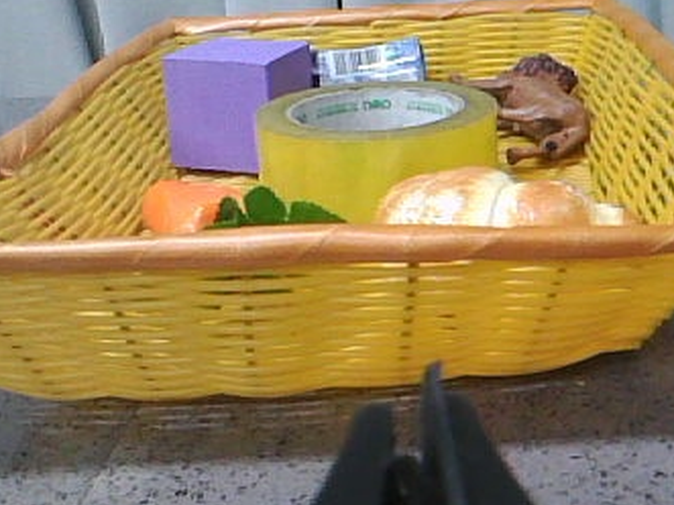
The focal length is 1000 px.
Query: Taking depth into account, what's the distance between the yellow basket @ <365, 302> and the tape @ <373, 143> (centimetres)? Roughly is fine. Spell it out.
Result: fourteen centimetres
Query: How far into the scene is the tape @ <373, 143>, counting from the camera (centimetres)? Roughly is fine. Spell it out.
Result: forty centimetres
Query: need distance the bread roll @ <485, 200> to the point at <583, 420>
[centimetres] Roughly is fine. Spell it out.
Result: seven centimetres
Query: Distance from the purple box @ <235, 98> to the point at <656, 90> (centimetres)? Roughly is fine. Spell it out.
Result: twenty-one centimetres
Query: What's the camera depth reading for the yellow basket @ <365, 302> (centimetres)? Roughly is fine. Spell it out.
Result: twenty-eight centimetres
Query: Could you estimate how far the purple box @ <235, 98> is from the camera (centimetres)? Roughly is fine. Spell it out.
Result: fifty-one centimetres
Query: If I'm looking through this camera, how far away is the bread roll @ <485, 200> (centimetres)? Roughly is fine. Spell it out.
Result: thirty-two centimetres
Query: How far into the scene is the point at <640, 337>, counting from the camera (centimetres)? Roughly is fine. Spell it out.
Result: thirty-one centimetres
